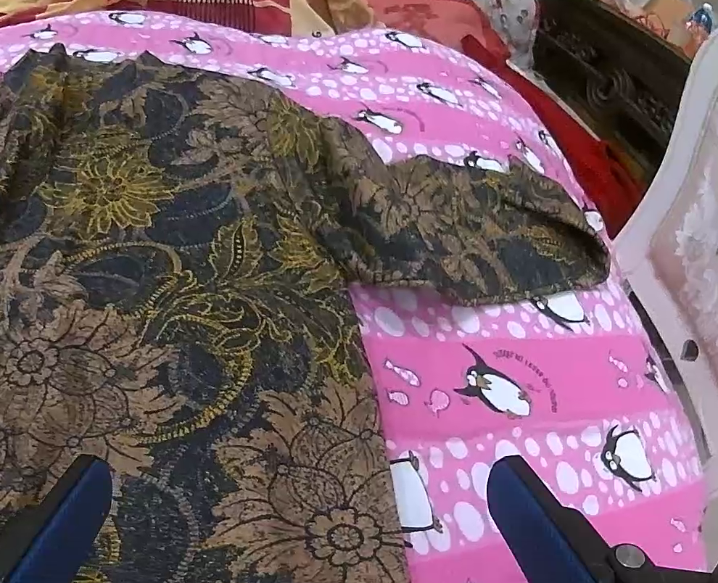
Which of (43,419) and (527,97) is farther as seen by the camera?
(527,97)

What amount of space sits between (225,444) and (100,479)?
114 mm

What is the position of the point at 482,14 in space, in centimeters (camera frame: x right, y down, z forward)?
(29.6, -61.8, 83.8)

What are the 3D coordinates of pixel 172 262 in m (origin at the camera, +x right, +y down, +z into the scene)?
(-0.116, -0.020, 0.264)

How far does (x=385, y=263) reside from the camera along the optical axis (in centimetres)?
28.4

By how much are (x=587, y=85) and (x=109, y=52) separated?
1.13 metres

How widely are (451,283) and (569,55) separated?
115.1cm

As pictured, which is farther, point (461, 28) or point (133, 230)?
point (461, 28)

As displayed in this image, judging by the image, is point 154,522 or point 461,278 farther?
point 461,278

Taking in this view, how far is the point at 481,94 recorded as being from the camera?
20.19 inches

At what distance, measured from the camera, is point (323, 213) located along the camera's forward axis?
0.31m

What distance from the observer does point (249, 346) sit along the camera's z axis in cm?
23.2

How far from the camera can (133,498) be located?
167mm

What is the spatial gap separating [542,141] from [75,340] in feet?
1.79

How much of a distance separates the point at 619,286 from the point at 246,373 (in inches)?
13.52

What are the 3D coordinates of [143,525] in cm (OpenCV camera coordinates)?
(-9.2, 10.2, 16.0)

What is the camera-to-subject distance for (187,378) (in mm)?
212

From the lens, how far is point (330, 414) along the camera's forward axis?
8.73 inches

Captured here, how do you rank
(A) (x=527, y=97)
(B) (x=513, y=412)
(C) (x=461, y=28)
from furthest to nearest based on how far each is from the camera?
1. (C) (x=461, y=28)
2. (A) (x=527, y=97)
3. (B) (x=513, y=412)

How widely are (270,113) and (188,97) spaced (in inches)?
2.81

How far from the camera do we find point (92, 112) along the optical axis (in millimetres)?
299

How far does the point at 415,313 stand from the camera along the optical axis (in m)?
0.30

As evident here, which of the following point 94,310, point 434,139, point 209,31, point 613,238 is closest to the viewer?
point 94,310
